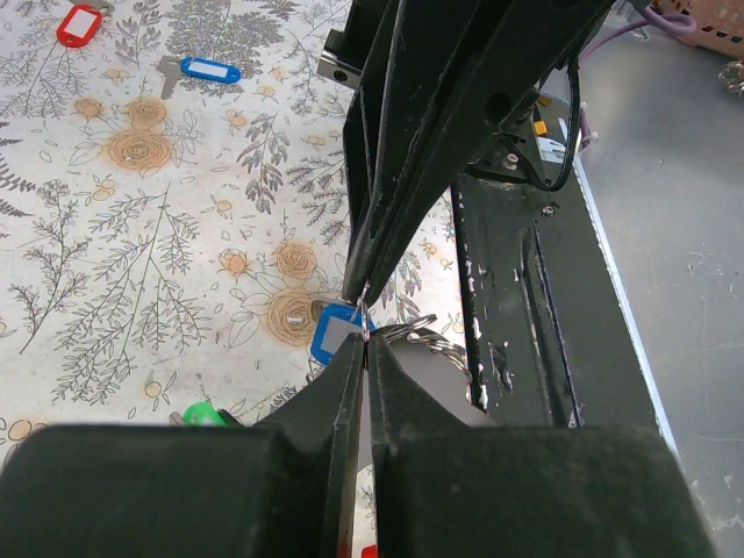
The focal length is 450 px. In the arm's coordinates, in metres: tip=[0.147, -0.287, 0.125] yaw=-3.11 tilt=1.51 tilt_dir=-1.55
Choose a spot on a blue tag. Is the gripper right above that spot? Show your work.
Blue tag: at (202, 69)
Where the gripper would land: (322, 442)
Offset right in the picture ~ -0.123 m
Offset up in the picture ~ 0.293 m
Picture right, in the arm's axes = (cos(yaw), sin(yaw)) = (cos(-3.11), sin(-3.11)) = (-1.000, -0.032)
Picture up, in the arm's axes = (-sin(yaw), cos(yaw)) = (0.032, -1.000)
Move = offset right * picture right + offset up * picture up = -0.123 * (-1.000, -0.032) + 0.293 * (0.032, -1.000) = (0.132, -0.289) m
New position = tip + move = (0.147, -0.287) + (0.132, -0.289) = (0.279, -0.576) m
Distance to move = sqrt(0.132**2 + (-0.289)**2) = 0.318 m
Lined up (within 0.02 m)? 0.318 >= 0.02, so no
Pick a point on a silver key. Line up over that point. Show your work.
Silver key: at (169, 64)
Where the gripper would land: (322, 442)
Offset right in the picture ~ -0.151 m
Offset up in the picture ~ 0.296 m
Picture right, in the arm's axes = (cos(yaw), sin(yaw)) = (cos(-3.11), sin(-3.11)) = (-1.000, -0.032)
Picture up, in the arm's axes = (-sin(yaw), cos(yaw)) = (0.032, -1.000)
Move = offset right * picture right + offset up * picture up = -0.151 * (-1.000, -0.032) + 0.296 * (0.032, -1.000) = (0.160, -0.291) m
New position = tip + move = (0.147, -0.287) + (0.160, -0.291) = (0.307, -0.578) m
Distance to move = sqrt(0.160**2 + (-0.291)**2) = 0.332 m
Lined up already (within 0.02 m)? 0.332 >= 0.02, so no
